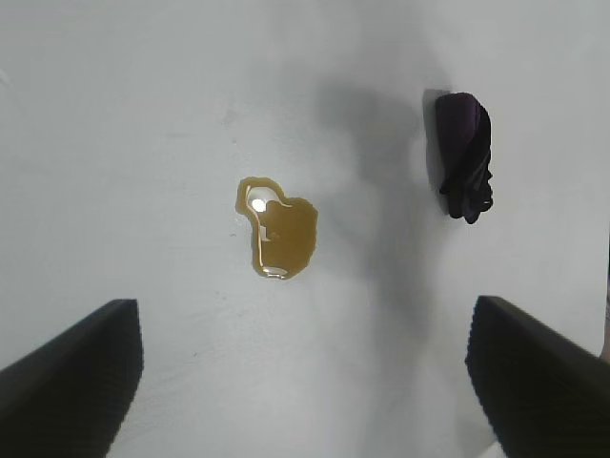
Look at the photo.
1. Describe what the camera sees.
The camera looks down at a pale, smooth surface with soft shadows across it. A glossy brown puddle lies near the middle, and a small dark, crumpled item sits toward the upper right. Two dark, blurry gripper fingers reach in from the lower corners.
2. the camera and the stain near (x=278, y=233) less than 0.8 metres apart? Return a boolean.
true
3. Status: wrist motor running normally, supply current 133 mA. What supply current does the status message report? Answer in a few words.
133 mA
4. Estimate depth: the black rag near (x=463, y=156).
0.401 metres
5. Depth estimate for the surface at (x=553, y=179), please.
0.544 metres
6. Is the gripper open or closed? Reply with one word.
Open
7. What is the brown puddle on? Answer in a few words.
On a pale, smooth surface
